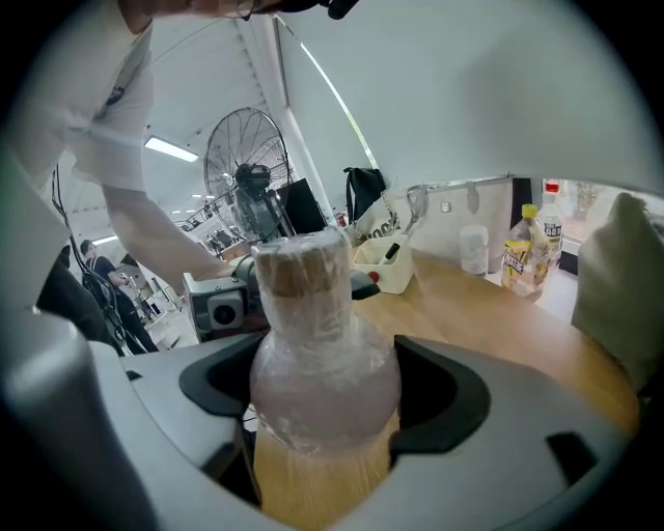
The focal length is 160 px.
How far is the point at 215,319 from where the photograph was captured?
0.110 metres

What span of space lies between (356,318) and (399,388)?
5.2 centimetres

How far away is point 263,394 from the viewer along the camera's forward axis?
65 mm

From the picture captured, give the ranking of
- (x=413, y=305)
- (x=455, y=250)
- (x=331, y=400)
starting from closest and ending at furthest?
(x=331, y=400)
(x=413, y=305)
(x=455, y=250)

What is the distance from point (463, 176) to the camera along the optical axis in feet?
1.273

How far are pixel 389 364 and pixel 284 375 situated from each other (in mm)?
58

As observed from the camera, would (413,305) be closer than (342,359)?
No

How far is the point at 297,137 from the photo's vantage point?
2.370 m

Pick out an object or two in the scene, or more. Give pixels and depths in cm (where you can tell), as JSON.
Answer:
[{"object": "container", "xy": [323, 352], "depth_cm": 7.3}, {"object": "wooden table", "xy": [498, 311]}, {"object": "fan", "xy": [249, 176]}]

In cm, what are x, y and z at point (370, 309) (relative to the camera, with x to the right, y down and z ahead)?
(9.1, 10.9, 33.9)

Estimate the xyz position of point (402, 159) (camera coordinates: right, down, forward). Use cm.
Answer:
(34.9, -49.7, 65.2)

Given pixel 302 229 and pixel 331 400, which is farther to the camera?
pixel 302 229

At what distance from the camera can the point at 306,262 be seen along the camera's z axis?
66 mm

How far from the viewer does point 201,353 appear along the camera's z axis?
2.33 inches

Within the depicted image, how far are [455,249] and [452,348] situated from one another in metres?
0.444

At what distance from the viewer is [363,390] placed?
2.67 inches

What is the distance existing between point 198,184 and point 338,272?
4956 mm

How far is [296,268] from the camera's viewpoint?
2.59 inches
